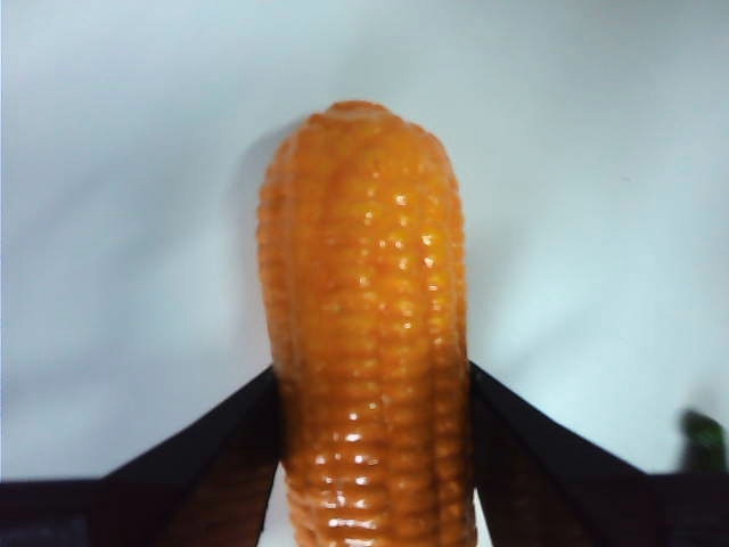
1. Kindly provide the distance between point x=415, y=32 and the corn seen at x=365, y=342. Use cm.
Roughly 11.5 centimetres.
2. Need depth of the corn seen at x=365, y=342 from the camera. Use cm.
10.1 centimetres, roughly.
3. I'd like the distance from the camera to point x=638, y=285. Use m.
0.174 metres from the camera.
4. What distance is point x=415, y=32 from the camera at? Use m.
The depth is 0.169 metres.
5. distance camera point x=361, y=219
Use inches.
Looks like 4.0 inches.
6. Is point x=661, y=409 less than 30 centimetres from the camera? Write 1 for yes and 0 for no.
1
